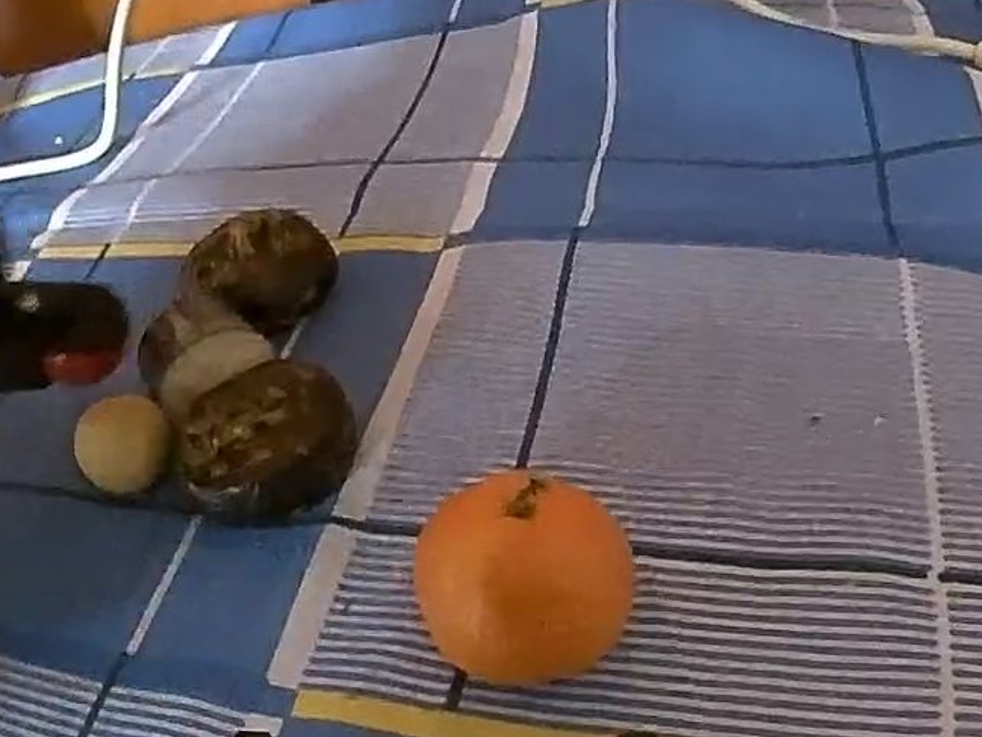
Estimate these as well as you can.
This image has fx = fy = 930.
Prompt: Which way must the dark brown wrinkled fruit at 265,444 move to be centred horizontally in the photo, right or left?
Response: right

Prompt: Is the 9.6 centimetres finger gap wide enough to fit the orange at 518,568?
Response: yes

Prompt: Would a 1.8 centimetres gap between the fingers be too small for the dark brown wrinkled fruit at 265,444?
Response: yes

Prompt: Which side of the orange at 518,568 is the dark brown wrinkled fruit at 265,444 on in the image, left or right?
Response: left

